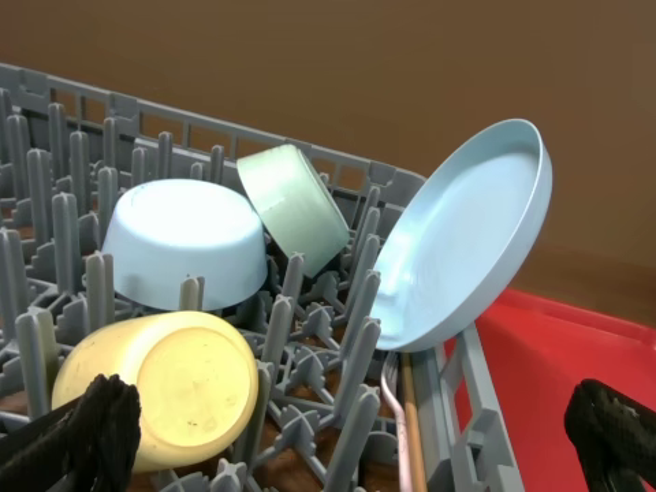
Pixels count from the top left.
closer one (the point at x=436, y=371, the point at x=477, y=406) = point at x=477, y=406
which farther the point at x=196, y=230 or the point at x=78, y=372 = point at x=196, y=230
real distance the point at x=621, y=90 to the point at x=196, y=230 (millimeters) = 568
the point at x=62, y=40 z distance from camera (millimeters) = 549
